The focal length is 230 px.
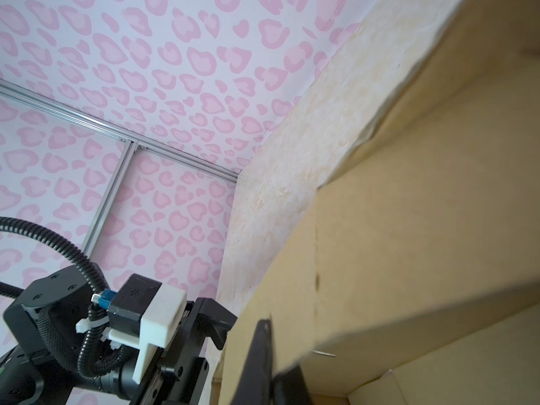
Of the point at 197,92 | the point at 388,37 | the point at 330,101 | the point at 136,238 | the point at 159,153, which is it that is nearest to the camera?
the point at 388,37

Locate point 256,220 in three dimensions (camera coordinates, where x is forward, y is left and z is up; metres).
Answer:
(0.596, 0.035, -0.046)

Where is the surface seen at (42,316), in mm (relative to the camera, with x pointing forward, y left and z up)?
(184, 185, -87)

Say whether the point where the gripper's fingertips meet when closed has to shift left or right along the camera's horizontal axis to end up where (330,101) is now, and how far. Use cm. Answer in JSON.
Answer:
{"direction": "right", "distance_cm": 11.7}

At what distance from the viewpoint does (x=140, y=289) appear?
6.59 inches

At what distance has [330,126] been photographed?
410mm

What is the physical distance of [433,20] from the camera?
0.27 meters

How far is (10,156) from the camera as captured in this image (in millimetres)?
662

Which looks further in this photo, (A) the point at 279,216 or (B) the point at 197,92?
(B) the point at 197,92

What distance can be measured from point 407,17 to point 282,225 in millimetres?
362

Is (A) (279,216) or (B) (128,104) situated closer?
(A) (279,216)

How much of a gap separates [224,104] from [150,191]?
407 millimetres

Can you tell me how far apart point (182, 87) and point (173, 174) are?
0.34 metres

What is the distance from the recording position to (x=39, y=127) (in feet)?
2.33

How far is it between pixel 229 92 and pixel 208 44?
12.1cm

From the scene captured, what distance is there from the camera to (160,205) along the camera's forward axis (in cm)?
81.9

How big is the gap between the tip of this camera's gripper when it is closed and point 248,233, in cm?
53.1

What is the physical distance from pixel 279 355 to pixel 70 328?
8.78 inches

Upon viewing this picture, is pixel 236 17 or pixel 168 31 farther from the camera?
pixel 168 31

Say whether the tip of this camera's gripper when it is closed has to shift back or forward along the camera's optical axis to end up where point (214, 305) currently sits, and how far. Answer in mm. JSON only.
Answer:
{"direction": "forward", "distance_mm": 146}

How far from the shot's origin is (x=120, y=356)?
0.21 m

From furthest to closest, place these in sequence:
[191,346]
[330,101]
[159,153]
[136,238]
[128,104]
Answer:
[159,153], [136,238], [128,104], [330,101], [191,346]

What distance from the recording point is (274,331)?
0.268 feet

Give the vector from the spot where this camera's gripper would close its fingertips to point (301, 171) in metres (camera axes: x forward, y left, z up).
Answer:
(0.366, -0.065, 0.110)

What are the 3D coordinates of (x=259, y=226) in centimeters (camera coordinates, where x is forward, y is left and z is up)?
(56.8, 2.6, -5.7)

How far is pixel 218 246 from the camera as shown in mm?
873

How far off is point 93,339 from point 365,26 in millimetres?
551
